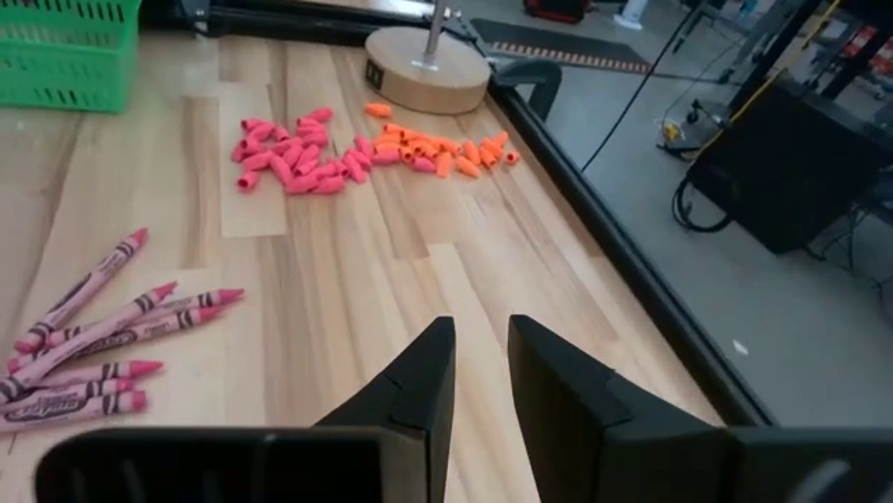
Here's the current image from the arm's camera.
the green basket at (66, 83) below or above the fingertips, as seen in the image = above
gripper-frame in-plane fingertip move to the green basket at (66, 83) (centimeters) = 28.3 to the left, 5.8 up
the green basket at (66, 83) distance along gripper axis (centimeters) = 24.8
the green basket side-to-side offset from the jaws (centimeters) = 28.3 to the left
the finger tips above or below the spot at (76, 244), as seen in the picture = below
